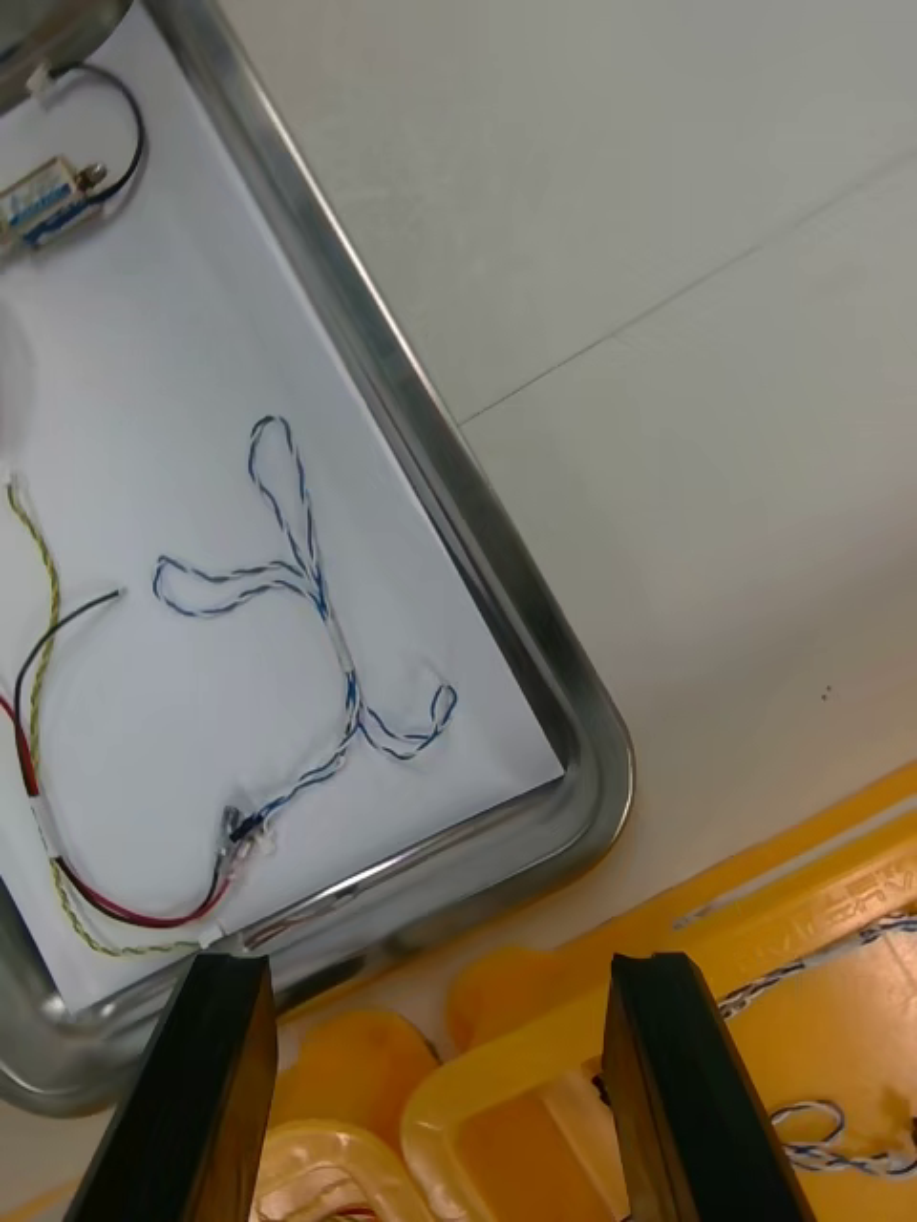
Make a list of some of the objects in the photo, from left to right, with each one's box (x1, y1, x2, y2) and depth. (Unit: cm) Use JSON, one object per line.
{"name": "metal tray", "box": [0, 0, 634, 1115], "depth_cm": 26.6}
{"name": "white paper sheet", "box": [0, 8, 560, 1010], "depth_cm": 26.3}
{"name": "small metal motor", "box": [0, 157, 107, 250], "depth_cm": 25.0}
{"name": "blue white twisted cable", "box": [153, 416, 458, 846], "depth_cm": 26.3}
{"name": "yellow plastic bin", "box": [250, 1121, 432, 1222], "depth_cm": 21.0}
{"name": "yellow plastic bin", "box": [401, 766, 917, 1222], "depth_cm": 24.7}
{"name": "blue white twisted cable", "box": [718, 911, 917, 1180], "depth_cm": 25.8}

